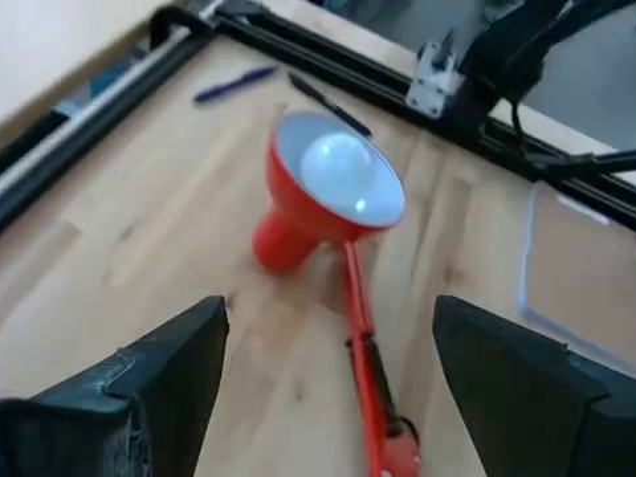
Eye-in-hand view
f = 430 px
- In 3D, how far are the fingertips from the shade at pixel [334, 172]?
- About 0.223 meters.
